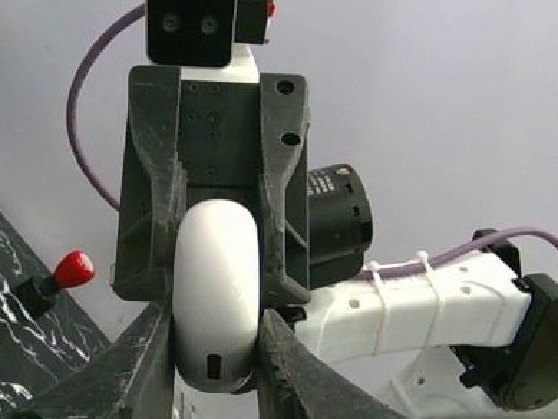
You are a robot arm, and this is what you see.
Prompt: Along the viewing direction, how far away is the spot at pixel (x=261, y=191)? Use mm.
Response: 189 millimeters

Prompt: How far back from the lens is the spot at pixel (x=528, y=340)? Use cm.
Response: 41.4 centimeters

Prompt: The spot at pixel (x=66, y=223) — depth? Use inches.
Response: 27.1 inches

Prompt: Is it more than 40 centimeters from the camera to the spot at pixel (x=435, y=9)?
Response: yes

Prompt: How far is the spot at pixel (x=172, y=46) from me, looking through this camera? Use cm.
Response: 26.7 centimeters

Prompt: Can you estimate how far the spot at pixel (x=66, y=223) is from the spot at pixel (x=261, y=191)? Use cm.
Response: 56.4 centimeters

